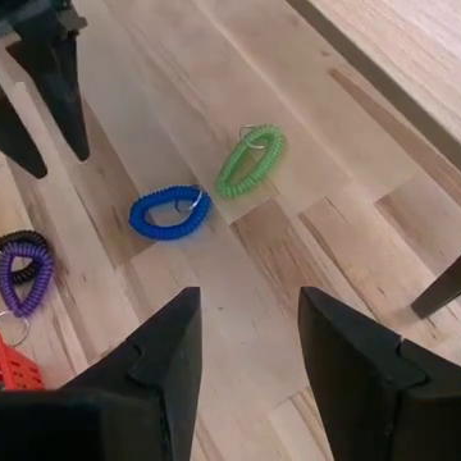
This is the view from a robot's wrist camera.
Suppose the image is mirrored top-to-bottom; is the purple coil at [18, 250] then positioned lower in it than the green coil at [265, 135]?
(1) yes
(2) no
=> (2)
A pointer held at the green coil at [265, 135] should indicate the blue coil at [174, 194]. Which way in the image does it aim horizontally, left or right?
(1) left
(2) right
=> (1)
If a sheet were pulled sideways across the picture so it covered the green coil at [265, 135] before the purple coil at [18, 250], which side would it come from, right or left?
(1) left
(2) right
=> (2)
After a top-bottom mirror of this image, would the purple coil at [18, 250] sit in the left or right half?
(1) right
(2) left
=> (2)
